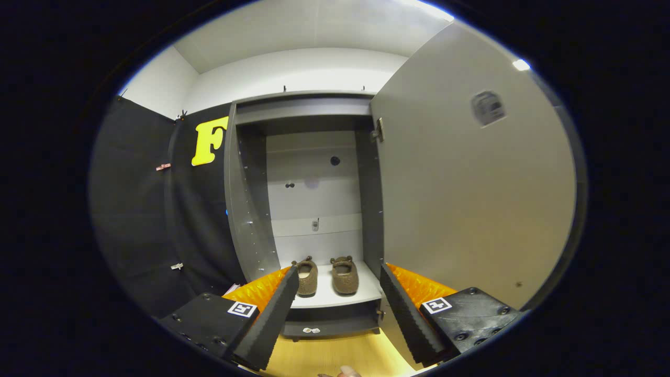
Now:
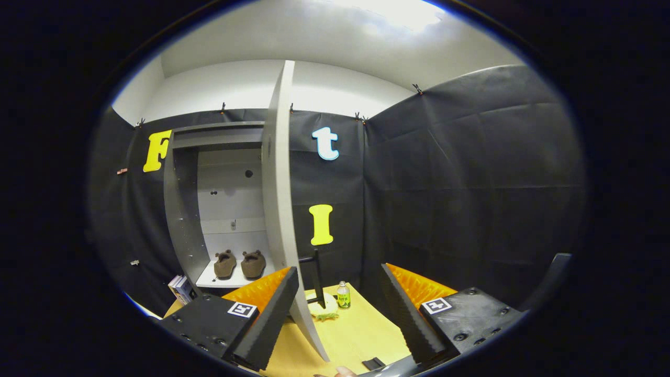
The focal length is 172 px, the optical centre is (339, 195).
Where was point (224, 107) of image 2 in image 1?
[285, 90]
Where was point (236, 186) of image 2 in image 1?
[319, 176]
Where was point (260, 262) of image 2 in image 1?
[355, 272]
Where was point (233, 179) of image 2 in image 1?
[315, 168]
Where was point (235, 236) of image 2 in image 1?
[318, 239]
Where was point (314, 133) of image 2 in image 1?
hidden
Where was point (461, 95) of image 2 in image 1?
out of view
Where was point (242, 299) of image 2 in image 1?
on the gripper
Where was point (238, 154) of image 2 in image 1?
[320, 138]
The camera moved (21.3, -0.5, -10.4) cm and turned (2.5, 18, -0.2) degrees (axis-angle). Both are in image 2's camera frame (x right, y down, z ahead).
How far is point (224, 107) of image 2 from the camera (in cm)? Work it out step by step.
In image 1: (285, 90)
Lens distortion: too large to triangulate
Estimated depth ≈ 87.8 cm
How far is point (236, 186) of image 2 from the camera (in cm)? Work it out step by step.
In image 1: (319, 176)
Lens distortion: too large to triangulate
Estimated depth ≈ 69.4 cm
